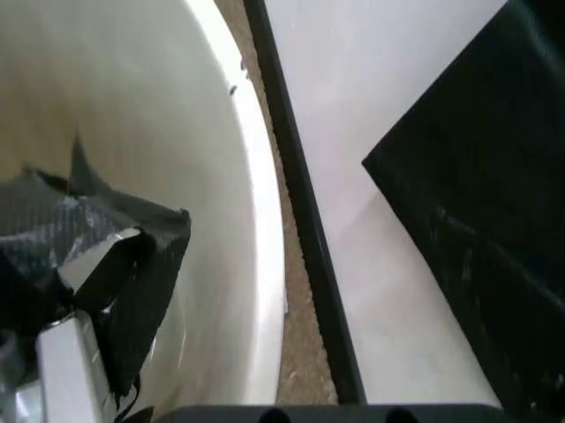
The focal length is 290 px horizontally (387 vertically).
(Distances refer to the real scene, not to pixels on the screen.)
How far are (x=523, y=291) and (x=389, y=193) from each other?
89mm

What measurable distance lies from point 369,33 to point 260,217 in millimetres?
224

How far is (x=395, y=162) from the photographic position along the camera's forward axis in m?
0.203

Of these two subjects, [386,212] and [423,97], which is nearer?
[423,97]

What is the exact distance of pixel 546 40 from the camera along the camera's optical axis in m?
0.132

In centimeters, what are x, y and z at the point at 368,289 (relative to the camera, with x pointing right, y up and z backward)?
(9.6, -6.2, -31.0)

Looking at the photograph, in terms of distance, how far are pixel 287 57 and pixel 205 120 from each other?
29.3 centimetres

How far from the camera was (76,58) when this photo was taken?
0.522 feet

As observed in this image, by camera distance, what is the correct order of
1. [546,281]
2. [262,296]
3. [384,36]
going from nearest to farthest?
[262,296]
[546,281]
[384,36]

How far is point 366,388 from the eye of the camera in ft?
1.091

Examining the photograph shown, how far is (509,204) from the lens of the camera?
0.156 meters

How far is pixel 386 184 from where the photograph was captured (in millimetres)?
213

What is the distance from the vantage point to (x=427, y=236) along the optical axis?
7.83 inches

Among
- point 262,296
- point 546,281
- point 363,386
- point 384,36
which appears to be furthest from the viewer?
point 363,386

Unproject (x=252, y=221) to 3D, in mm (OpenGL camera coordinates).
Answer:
(-10, -2, -103)

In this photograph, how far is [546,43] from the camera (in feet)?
0.432

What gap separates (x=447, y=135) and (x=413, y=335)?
153 millimetres

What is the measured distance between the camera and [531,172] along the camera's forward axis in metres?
0.145

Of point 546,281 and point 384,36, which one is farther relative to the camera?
point 384,36

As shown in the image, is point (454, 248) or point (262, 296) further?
point (454, 248)

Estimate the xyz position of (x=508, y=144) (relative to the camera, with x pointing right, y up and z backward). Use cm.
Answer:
(12.2, 2.8, -15.0)

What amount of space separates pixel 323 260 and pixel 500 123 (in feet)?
0.791

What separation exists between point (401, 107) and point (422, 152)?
68 millimetres
